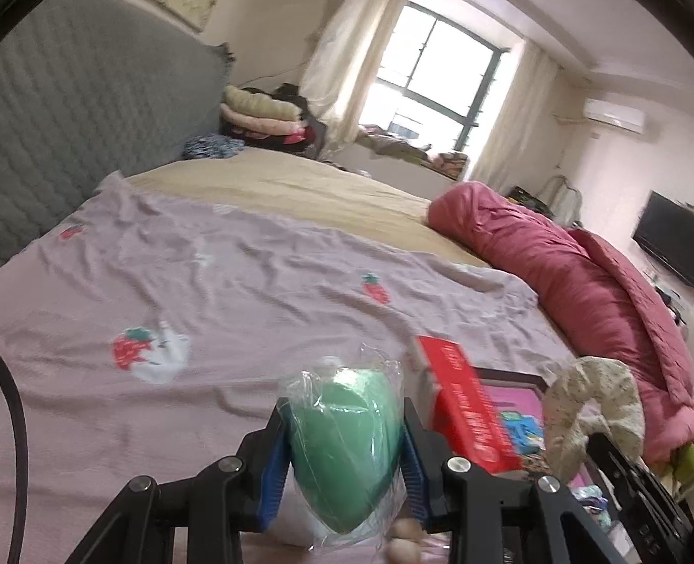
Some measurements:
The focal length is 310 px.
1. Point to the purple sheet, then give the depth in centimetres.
(199, 299), 38 centimetres
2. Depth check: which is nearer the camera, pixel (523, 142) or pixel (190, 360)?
Pixel (190, 360).
